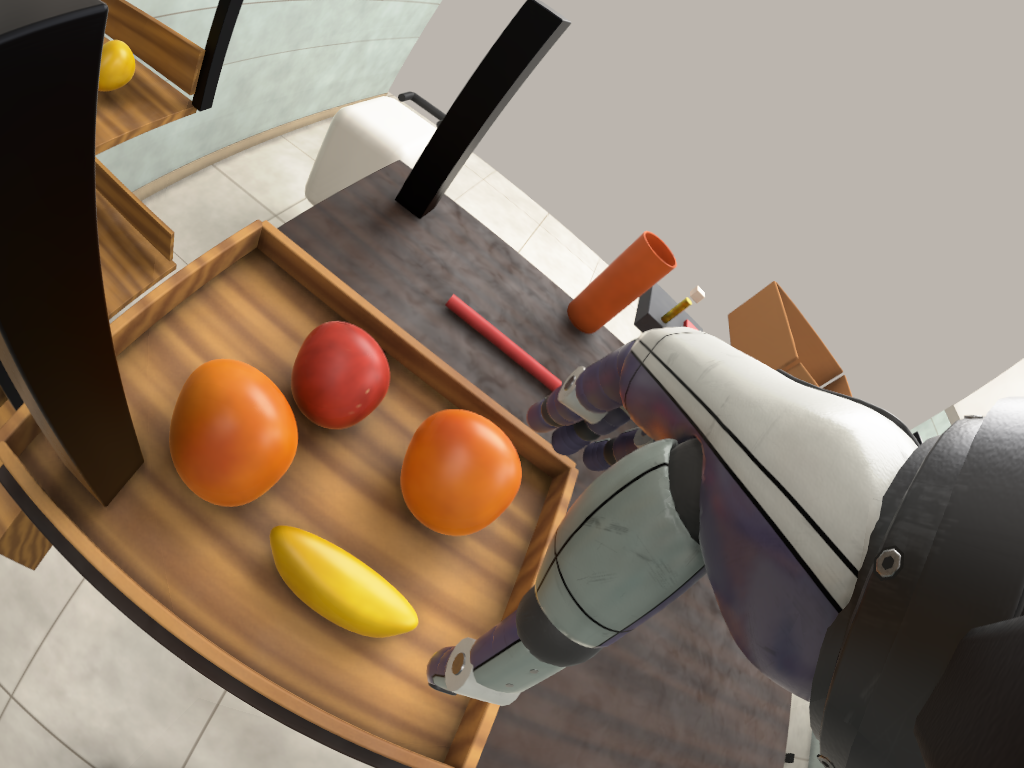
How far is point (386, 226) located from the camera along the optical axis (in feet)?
1.713

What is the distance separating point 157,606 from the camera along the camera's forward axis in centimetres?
18.1

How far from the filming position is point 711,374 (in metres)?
0.087

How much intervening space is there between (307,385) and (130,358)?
14.5 cm

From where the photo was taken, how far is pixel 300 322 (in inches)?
14.25

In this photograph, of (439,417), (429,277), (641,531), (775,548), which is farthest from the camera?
(429,277)

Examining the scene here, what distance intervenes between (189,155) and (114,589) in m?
1.615

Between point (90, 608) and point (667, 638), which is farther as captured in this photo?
point (90, 608)

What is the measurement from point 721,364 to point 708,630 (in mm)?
552

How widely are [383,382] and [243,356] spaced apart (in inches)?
4.73

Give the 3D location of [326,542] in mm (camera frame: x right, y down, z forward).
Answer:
(-113, 97, 257)

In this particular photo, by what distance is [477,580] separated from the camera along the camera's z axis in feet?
1.116

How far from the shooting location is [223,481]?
0.219 meters

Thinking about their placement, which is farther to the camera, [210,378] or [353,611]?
[353,611]

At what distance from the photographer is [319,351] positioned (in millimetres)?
292

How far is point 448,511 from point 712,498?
251mm

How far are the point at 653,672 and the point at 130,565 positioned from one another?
1.586 feet

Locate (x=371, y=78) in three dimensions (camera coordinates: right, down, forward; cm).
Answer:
(-71.2, -154.7, 192.5)

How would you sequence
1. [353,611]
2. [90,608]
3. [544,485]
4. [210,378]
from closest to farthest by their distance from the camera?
[210,378], [353,611], [544,485], [90,608]

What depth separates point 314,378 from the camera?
0.290 metres

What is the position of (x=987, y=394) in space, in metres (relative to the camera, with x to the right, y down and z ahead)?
(3.125, 0.069, 1.901)

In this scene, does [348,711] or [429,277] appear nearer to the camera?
[348,711]

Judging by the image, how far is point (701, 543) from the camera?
0.070 meters
